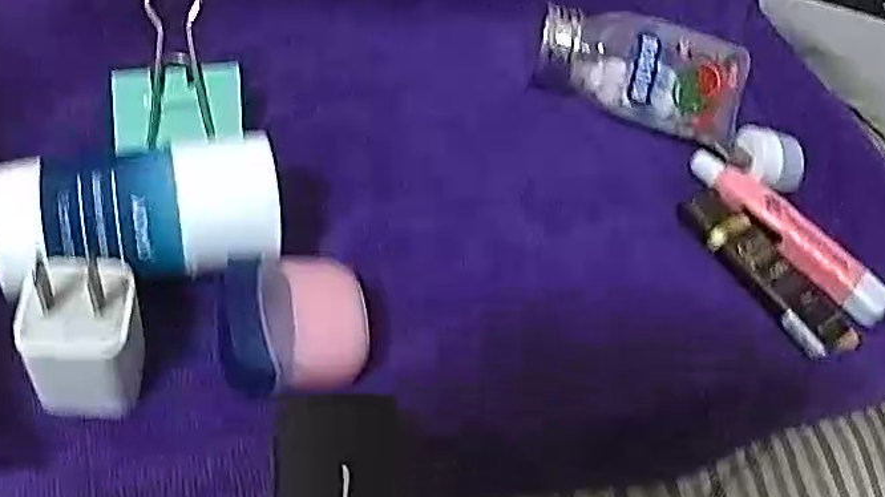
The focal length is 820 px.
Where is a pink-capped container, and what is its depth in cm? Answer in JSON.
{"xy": [307, 324], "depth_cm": 19.8}
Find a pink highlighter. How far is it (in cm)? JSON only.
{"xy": [792, 235], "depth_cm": 25.2}
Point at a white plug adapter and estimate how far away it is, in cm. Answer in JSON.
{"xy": [77, 338], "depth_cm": 17.7}
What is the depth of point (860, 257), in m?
0.26
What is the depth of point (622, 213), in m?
0.26
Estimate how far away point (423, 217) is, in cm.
24.6
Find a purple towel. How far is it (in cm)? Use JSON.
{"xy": [460, 182], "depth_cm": 25.6}
